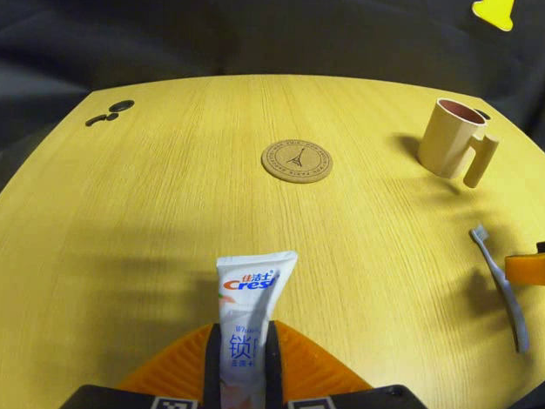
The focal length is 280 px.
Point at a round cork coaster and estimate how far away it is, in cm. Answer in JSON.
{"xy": [294, 158], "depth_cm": 35.2}
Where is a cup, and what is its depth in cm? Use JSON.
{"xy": [457, 135], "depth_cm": 27.5}
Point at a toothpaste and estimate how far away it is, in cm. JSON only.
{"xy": [252, 274], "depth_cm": 14.0}
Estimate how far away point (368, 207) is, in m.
0.296
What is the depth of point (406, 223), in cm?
27.8
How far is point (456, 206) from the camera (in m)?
0.297
